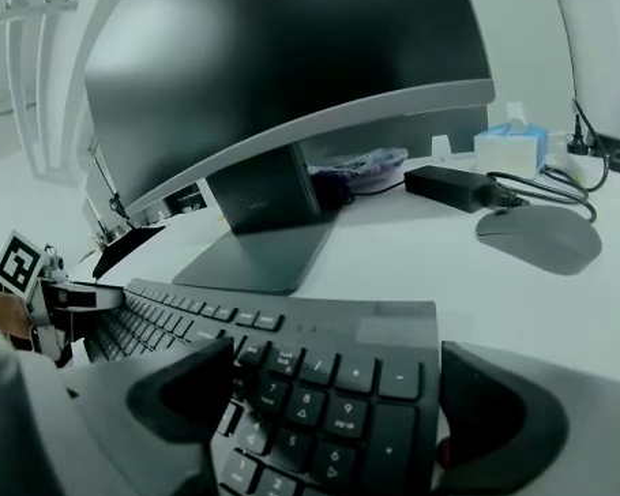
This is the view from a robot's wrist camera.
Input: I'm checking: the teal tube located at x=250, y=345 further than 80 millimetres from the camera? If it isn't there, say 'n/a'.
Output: n/a
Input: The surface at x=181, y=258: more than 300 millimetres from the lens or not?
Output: yes
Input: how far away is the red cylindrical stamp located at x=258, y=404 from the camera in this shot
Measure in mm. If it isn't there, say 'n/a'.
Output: n/a
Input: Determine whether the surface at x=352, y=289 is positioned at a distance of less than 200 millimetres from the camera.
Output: yes
